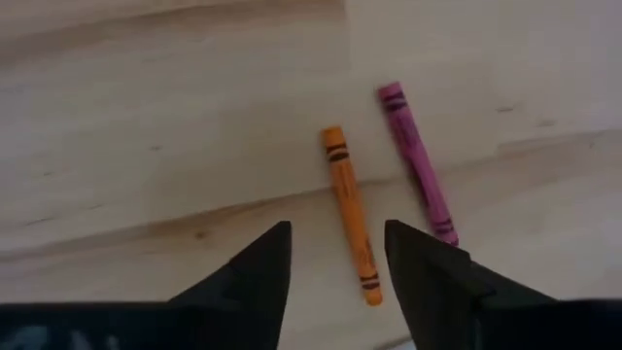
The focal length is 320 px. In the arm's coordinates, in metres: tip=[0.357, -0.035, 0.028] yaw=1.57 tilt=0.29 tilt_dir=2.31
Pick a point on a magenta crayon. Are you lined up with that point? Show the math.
Magenta crayon: at (406, 137)
Going straight down, the gripper lands at: (321, 210)
Error right in the image ≈ 0.036 m
Error up in the image ≈ 0.032 m
Image right, in the arm's axes = (cos(yaw), sin(yaw)) = (cos(1.57), sin(1.57)) = (0.001, 1.000)
Image up, in the arm's axes = (-sin(yaw), cos(yaw)) = (-1.000, 0.001)
Move = error right × image right + error up × image up = 0.036 × (0.001, 1.000) + 0.032 × (-1.000, 0.001) = (-0.032, 0.036) m
Goal = tip + move = (0.357, -0.035) + (-0.032, 0.036) = (0.325, 0.001) m
Length of the move = √((-0.032)² + 0.036²) = 0.048 m
Lined up (within 0.02 m)? 0.048 ≥ 0.02, so no
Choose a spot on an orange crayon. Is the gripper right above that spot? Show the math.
Orange crayon: at (342, 171)
Going straight down, the gripper lands at: (321, 210)
Error right in the image ≈ 0.008 m
Error up in the image ≈ 0.018 m
Image right, in the arm's axes = (cos(yaw), sin(yaw)) = (cos(1.57), sin(1.57)) = (0.001, 1.000)
Image up, in the arm's axes = (-sin(yaw), cos(yaw)) = (-1.000, 0.001)
Move = error right × image right + error up × image up = 0.008 × (0.001, 1.000) + 0.018 × (-1.000, 0.001) = (-0.018, 0.008) m
Goal = tip + move = (0.357, -0.035) + (-0.018, 0.008) = (0.339, -0.027) m
Length of the move = √((-0.018)² + 0.008²) = 0.01970 m
Lined up (within 0.02 m)? 0.01970 < 0.02, so yes
